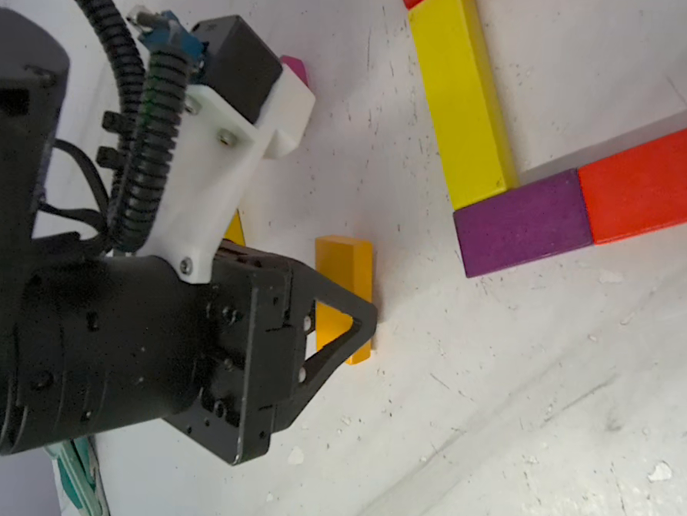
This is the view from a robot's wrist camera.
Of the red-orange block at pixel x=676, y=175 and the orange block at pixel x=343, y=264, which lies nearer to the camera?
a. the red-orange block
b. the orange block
a

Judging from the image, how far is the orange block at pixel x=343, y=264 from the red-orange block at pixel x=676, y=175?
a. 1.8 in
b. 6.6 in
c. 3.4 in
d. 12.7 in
b

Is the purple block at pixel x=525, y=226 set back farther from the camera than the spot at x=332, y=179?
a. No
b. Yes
a

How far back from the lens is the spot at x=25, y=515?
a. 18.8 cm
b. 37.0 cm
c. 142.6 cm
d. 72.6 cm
d

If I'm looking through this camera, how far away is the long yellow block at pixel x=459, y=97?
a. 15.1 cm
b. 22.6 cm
b

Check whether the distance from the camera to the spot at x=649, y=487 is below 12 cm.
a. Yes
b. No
b

